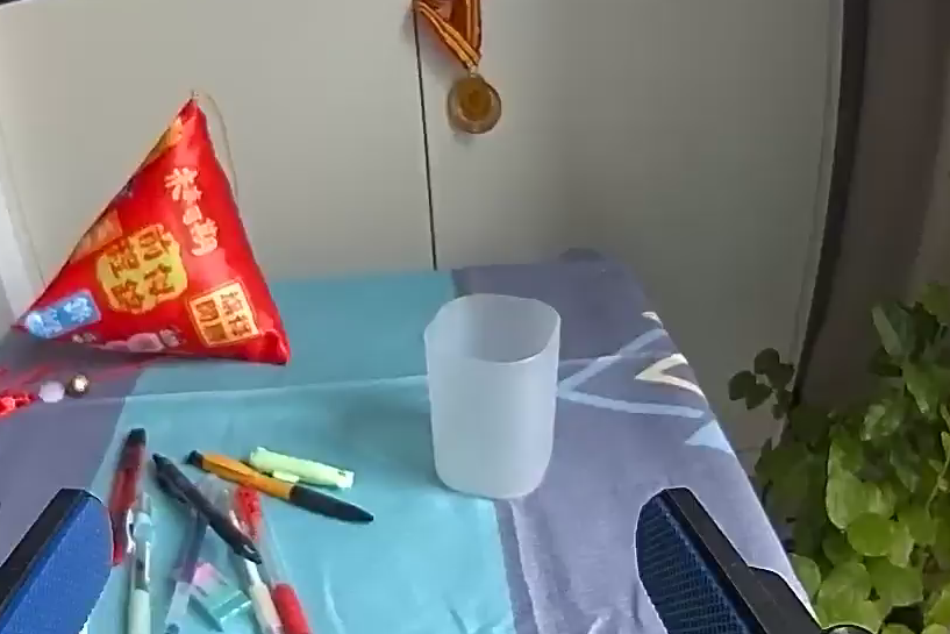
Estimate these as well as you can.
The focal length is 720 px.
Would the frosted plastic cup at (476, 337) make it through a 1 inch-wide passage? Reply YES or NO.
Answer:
NO
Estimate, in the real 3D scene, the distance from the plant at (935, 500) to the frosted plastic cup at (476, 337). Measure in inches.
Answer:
17.8 inches
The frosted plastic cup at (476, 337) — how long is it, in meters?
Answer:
0.114 meters
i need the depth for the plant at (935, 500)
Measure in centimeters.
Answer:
45.9 centimeters
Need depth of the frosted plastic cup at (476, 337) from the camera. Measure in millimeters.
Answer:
404 millimeters
